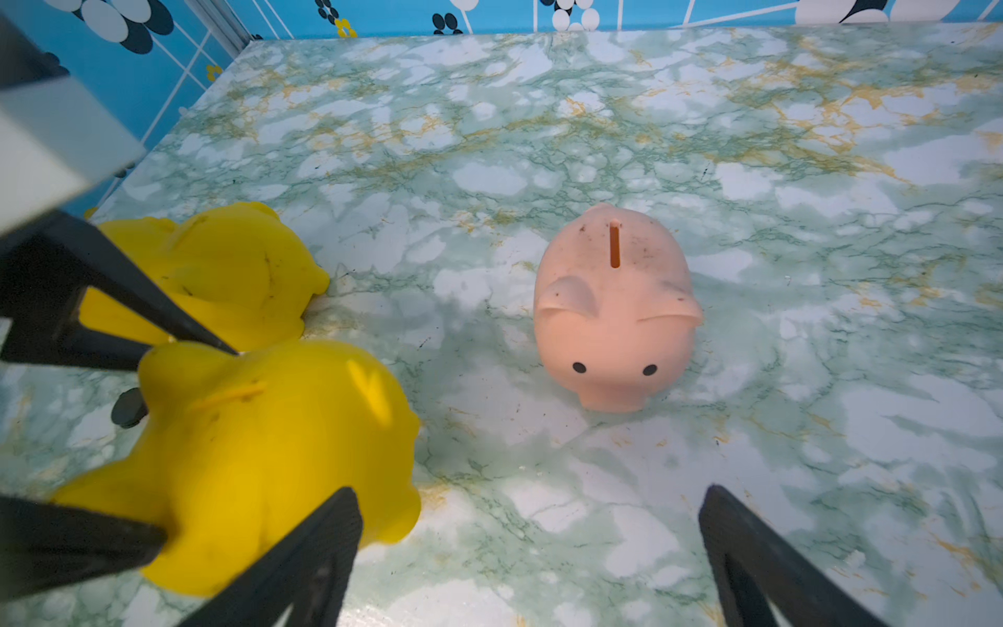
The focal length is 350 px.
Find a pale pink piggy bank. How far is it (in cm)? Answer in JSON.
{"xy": [618, 314], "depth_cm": 17.6}
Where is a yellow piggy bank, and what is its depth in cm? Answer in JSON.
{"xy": [277, 425], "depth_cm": 13.3}
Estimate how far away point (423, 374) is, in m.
0.286
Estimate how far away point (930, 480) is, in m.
0.206
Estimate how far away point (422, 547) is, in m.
0.232
